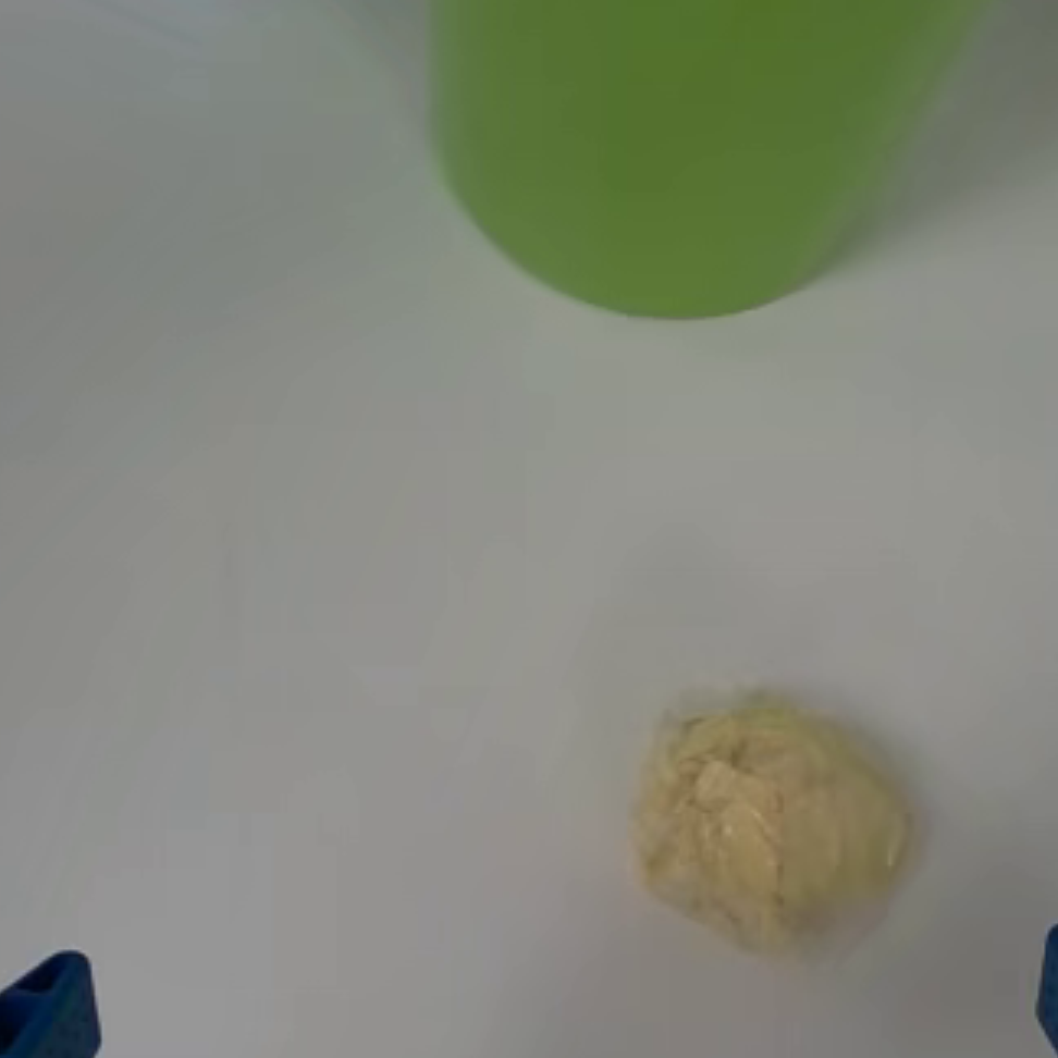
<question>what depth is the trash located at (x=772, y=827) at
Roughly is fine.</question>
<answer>Around 30 centimeters.</answer>
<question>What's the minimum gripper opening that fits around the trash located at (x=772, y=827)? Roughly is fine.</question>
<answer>Around 7 centimeters.</answer>
